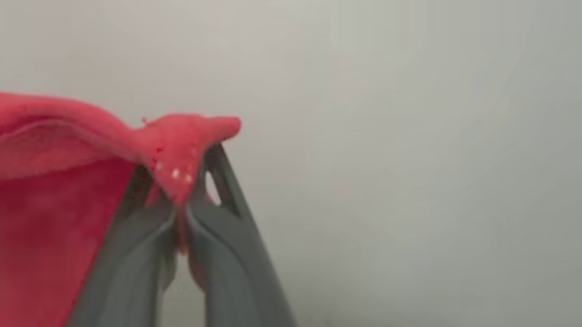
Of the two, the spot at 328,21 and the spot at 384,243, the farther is the spot at 384,243.
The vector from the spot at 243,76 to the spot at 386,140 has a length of 13.8 centimetres.
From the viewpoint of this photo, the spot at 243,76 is 44.8 centimetres away.
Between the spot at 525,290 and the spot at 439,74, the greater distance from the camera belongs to the spot at 525,290.
